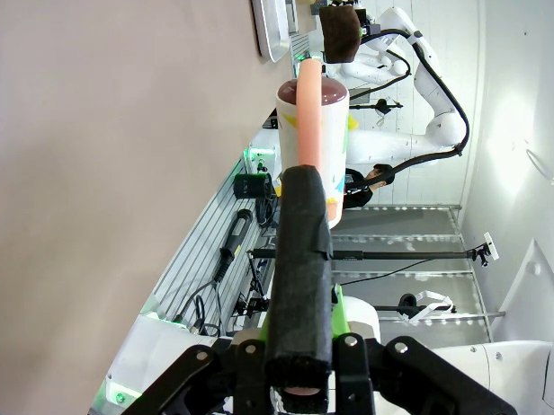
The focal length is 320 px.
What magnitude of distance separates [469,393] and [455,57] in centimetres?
420.4

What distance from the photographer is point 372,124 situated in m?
3.742

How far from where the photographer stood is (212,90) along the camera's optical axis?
1.600ft

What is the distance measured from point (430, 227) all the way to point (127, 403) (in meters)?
4.540

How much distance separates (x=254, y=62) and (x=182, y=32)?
32.6 centimetres

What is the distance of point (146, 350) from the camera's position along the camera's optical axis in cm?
44.1

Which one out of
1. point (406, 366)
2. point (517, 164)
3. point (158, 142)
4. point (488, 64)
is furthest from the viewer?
point (488, 64)

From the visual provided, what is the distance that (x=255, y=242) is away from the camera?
1.177 metres

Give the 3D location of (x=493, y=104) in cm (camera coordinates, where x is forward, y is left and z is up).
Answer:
(309.9, -252.4, 125.1)

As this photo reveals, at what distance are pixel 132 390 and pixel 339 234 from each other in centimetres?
411.0

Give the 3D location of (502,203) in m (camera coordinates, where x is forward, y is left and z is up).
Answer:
(3.008, -2.499, 0.077)

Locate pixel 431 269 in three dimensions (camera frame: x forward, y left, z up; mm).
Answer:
(3627, -1895, -743)

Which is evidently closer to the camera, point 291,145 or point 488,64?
point 291,145

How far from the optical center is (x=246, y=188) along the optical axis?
3.267ft

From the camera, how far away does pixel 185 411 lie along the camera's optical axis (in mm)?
85

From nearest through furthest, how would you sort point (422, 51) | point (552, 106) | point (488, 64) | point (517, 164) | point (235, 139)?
point (235, 139), point (422, 51), point (552, 106), point (517, 164), point (488, 64)

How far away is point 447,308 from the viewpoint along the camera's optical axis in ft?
5.059

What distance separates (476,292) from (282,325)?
4.050 metres

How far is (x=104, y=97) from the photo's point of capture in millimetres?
259

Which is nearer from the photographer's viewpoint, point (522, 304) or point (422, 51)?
point (422, 51)

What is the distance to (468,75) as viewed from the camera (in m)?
3.289

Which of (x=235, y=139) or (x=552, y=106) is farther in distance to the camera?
(x=552, y=106)

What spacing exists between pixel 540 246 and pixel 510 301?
0.775m
